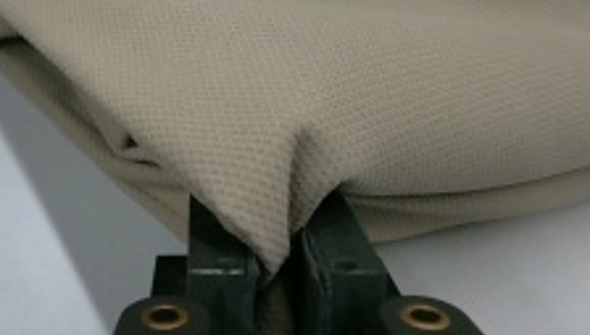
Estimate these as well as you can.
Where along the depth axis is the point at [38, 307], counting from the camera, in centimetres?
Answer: approximately 11.8 cm
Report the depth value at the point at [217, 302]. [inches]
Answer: approximately 3.0 in
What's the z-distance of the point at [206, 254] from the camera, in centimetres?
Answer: approximately 7.9 cm
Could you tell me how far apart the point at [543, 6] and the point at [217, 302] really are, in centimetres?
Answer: approximately 12.2 cm
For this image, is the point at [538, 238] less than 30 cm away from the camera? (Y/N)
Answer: Y
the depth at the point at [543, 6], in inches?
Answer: approximately 6.1 in
